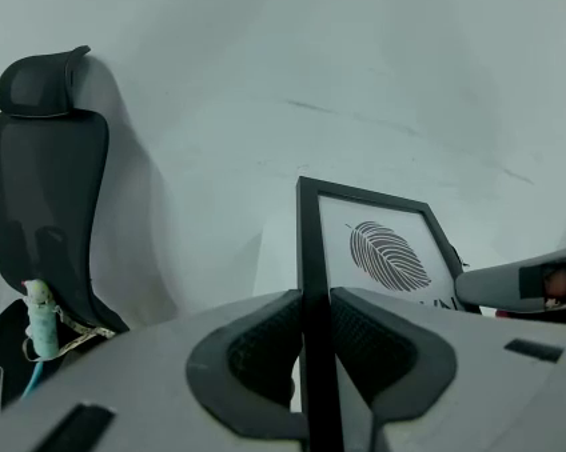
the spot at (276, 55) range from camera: 0.321 m
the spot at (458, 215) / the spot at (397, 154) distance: 0.340 m
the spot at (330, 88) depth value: 0.352 m
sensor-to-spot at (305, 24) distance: 0.285 m
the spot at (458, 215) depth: 0.513 m
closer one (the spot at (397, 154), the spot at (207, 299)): the spot at (397, 154)
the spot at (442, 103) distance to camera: 0.347 m
